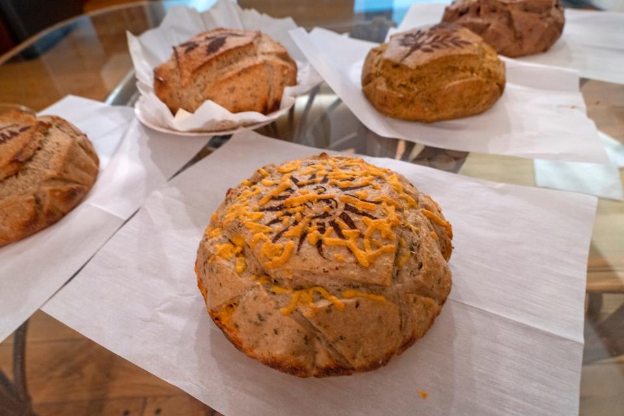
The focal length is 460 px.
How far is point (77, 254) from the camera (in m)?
0.45
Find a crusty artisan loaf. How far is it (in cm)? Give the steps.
Pixel: (324, 266)
Opposite edges: (197, 274), (449, 257)
Span in pixels = √((449 − 197)² + (274 − 257)²) = 253 px
Physical span ≈ 19.0 cm
Distance = focal length × physical span ÷ span in pixels = 460 × 19.0 ÷ 253 = 34.5 cm
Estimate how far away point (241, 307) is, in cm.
34.4
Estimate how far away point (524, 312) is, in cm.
37.2
